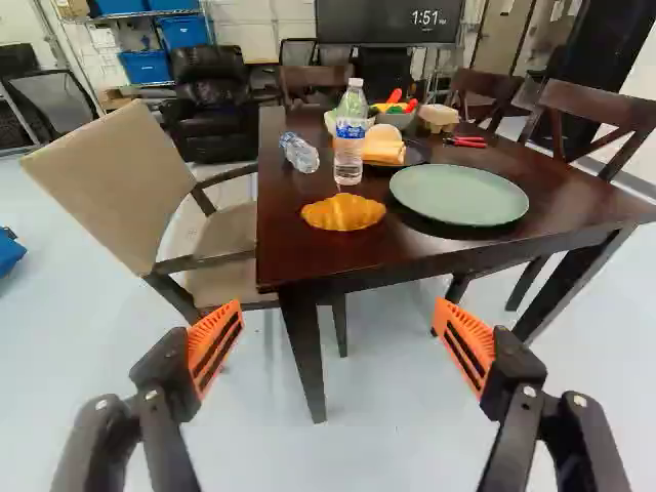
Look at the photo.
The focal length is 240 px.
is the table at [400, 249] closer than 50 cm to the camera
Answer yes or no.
Yes.
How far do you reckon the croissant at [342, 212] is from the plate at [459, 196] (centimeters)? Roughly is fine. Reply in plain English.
The distance from the croissant at [342, 212] to the plate at [459, 196] is 26 cm.
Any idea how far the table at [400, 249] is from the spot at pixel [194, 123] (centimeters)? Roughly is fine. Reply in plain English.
The actual distance between the table at [400, 249] and the spot at pixel [194, 123] is close to 264 cm.
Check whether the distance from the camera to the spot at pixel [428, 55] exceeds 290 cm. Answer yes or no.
Yes.
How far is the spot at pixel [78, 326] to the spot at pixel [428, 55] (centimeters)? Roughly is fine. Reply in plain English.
The distance of the spot at pixel [78, 326] from the spot at pixel [428, 55] is about 512 cm.
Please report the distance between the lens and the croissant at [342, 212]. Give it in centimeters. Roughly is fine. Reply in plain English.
The picture puts the croissant at [342, 212] at a depth of 39 cm.
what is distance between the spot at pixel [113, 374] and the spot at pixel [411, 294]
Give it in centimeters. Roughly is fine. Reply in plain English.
The Euclidean distance from the spot at pixel [113, 374] to the spot at pixel [411, 294] measures 128 cm.
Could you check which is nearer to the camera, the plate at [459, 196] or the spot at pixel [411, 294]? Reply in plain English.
Of the plate at [459, 196] and the spot at pixel [411, 294], the shallower in depth is the plate at [459, 196].
